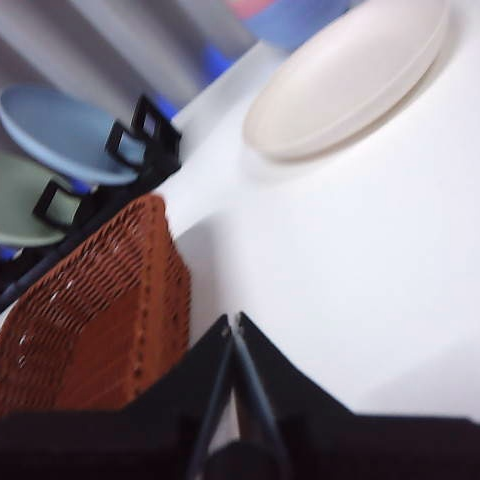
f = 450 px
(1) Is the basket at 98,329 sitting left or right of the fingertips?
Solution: left
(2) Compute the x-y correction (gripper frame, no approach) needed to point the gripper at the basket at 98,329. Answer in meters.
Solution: left by 0.125 meters, then down by 0.156 meters
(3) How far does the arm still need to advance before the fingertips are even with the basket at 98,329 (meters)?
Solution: 0.254 meters
